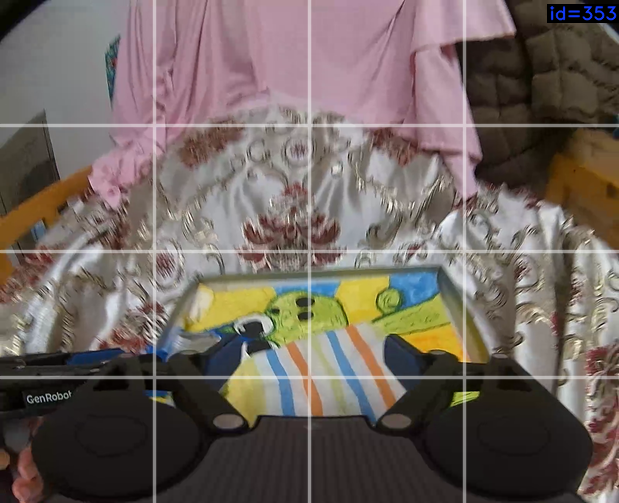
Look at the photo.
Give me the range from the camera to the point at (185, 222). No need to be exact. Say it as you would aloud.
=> Seventeen inches
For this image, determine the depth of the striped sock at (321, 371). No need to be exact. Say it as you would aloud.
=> Ten inches
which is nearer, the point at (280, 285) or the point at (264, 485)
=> The point at (264, 485)
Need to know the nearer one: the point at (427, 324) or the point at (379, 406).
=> The point at (379, 406)
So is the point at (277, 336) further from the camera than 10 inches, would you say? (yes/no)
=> Yes
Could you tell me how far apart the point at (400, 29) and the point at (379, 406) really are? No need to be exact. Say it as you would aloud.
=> Thirty-five inches
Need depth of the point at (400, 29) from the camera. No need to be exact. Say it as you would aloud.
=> Twenty-two inches
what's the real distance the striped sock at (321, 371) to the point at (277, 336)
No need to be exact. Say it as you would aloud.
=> Four inches
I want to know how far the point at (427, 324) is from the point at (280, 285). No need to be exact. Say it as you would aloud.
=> Eight inches
